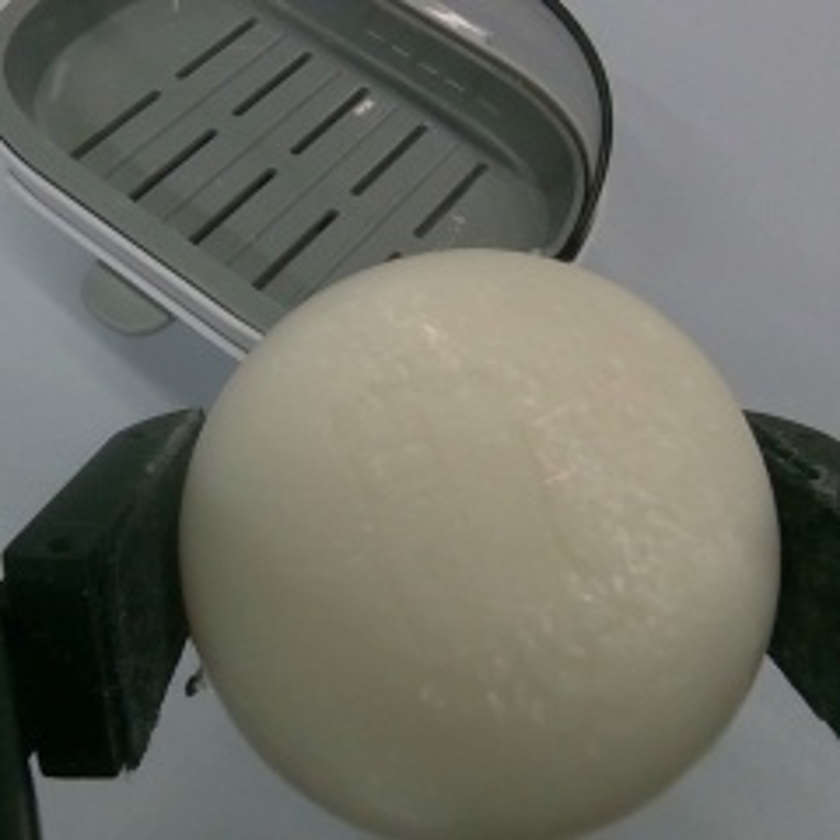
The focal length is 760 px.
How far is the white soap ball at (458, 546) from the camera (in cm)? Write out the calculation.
Actual span ≈ 6.2 cm
Opposite edges: (183, 546), (775, 546)
Span in the image = 775 - 183 = 592 px
Depth = focal length × actual span / span in the image = 760 × 6.2 / 592 = 8.0 cm
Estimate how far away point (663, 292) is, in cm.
18.5
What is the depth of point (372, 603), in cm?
7.3
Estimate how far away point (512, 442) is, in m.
0.074
